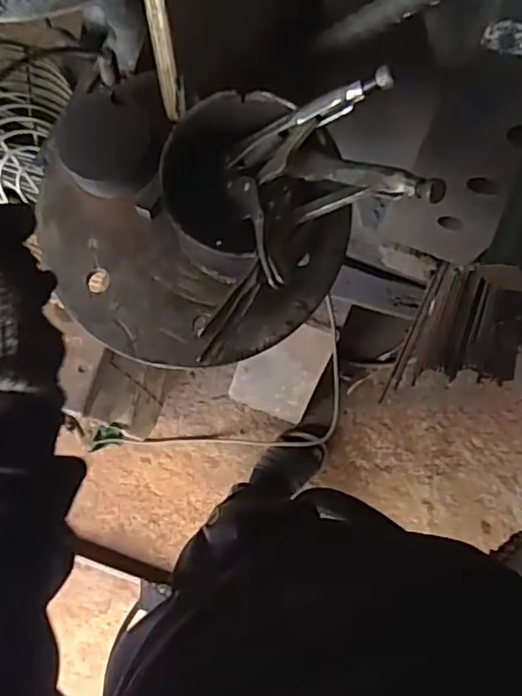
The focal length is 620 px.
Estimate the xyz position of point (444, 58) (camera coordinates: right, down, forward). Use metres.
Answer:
(0.132, -0.211, 0.469)

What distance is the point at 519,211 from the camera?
399 mm

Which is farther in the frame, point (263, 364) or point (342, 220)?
point (263, 364)

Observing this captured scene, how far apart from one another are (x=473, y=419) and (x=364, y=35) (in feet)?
3.33

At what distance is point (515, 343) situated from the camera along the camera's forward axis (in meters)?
0.89

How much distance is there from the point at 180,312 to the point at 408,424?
93.3 cm

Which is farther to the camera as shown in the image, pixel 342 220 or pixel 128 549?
pixel 128 549

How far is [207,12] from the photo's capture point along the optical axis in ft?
1.42

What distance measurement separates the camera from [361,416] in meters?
1.31

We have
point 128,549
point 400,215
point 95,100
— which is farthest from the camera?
point 128,549

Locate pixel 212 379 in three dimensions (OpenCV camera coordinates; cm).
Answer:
(-10.6, 7.0, 131.8)

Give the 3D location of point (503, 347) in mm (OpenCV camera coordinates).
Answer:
(339, 1, 890)

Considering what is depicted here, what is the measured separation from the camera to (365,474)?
4.231ft

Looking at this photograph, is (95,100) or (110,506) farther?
(110,506)

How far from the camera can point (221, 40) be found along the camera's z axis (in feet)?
1.48

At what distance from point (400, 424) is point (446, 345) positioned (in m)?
0.43

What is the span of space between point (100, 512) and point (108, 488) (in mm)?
52

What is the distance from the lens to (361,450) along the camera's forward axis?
1.30 meters

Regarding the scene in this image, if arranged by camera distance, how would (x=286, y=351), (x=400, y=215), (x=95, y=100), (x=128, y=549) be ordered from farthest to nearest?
(x=128, y=549)
(x=286, y=351)
(x=400, y=215)
(x=95, y=100)

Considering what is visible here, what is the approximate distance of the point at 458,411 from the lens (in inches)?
51.98

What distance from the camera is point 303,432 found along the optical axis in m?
1.28

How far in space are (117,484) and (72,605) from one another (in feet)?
0.87

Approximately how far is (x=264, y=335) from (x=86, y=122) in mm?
207
